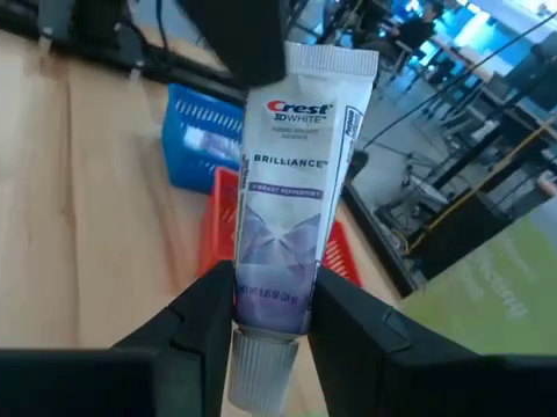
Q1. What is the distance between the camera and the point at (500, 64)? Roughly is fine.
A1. 402cm

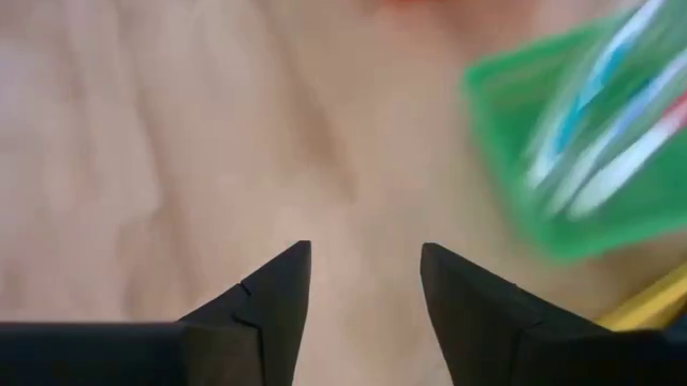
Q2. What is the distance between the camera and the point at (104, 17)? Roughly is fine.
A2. 33cm

